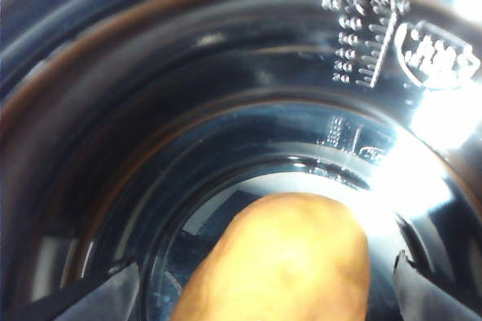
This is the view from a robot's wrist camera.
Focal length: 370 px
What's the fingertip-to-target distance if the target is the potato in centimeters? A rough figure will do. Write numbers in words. Three centimetres.
